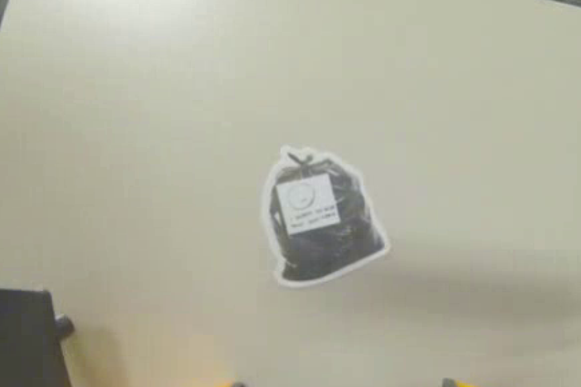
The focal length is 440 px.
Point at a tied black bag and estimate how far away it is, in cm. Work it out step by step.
Pixel: (326, 231)
Edges: (270, 222), (369, 202)
Apparent size = sqrt((369 - 270)^2 + (222 - 202)^2) = 101 px
Physical size ≈ 3.4 cm
Depth = focal length * physical size / apparent size = 440 * 3.4 / 101 = 14.8 cm
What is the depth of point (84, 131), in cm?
13.5
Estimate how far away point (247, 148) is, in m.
0.144
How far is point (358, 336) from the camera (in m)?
0.146
